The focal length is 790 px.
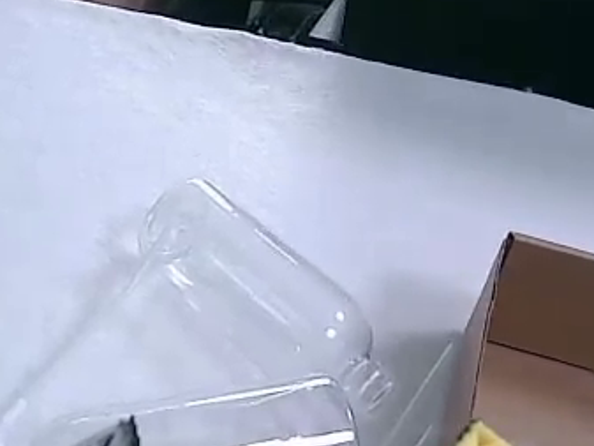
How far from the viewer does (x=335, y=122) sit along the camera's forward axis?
1.370 ft

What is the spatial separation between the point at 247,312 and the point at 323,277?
0.128 ft

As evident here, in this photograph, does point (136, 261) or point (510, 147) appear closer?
point (136, 261)

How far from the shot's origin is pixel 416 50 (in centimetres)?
59.2

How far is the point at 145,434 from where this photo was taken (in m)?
0.259

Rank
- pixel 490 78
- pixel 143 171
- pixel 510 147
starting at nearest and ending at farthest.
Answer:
pixel 143 171, pixel 510 147, pixel 490 78

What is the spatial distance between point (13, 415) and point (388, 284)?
6.26 inches

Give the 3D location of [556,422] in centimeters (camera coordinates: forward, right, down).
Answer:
(28.9, 9.0, 7.0)

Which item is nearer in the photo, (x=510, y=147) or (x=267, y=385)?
(x=267, y=385)

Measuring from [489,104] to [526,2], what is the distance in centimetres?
12.5

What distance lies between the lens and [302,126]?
411 millimetres

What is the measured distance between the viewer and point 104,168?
14.24 inches

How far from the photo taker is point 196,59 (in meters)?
0.443

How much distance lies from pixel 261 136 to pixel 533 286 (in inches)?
6.42

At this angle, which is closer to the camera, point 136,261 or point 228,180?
point 136,261

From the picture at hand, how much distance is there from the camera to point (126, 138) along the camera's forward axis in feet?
1.250

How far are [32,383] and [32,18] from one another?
25.9cm

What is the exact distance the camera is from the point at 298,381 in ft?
0.943

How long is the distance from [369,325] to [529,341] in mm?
58

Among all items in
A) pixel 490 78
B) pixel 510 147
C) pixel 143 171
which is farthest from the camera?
pixel 490 78

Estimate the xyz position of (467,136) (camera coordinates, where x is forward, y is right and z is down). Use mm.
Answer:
(426, 87, -44)

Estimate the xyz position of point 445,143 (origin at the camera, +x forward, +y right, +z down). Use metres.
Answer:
(0.417, 0.074, -0.040)

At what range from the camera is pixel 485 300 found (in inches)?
11.03
